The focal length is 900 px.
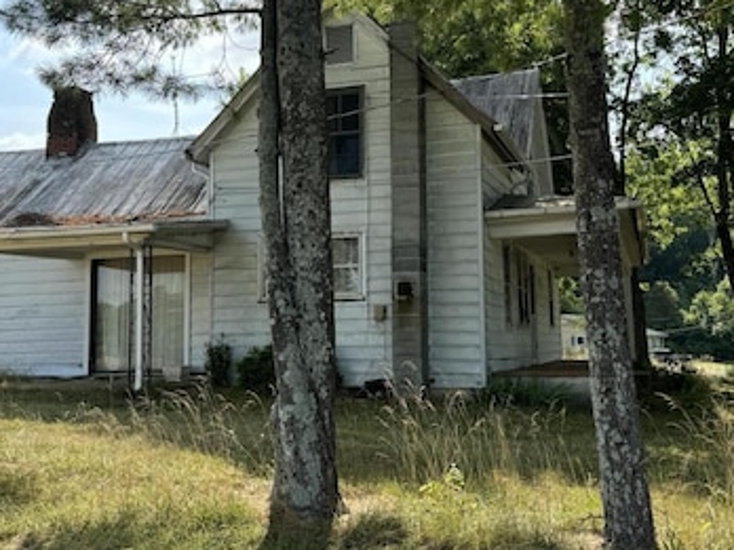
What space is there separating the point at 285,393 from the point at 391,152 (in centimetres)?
821

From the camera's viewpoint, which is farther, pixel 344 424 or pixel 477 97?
pixel 477 97

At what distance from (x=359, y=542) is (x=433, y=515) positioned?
490mm

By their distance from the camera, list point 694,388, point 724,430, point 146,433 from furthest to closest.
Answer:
point 694,388 > point 146,433 > point 724,430

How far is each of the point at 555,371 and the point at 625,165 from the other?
9.20 meters

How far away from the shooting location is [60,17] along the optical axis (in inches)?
282

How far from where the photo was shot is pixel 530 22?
575cm

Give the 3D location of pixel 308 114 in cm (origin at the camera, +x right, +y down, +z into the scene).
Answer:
(-36, -100, 556)

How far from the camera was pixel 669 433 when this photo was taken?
1033 centimetres

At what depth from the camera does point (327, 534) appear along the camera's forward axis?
515 cm

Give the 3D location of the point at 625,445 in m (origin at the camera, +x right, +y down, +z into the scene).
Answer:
(1.34, 0.88, 4.78)

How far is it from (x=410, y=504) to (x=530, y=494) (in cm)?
84

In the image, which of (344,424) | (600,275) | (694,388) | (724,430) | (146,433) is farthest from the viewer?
(694,388)

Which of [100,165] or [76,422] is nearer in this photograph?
[76,422]

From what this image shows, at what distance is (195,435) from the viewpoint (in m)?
8.05

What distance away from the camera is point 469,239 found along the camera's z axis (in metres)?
13.2

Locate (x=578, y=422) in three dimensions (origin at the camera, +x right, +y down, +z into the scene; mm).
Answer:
(2558, 1780, 11095)

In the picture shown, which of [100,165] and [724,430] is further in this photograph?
[100,165]

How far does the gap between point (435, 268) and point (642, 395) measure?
3622 millimetres

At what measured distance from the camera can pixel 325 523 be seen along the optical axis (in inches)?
207

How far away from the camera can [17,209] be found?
54.2ft

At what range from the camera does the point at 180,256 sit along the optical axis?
606 inches

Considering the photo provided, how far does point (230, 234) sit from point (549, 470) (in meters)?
8.41
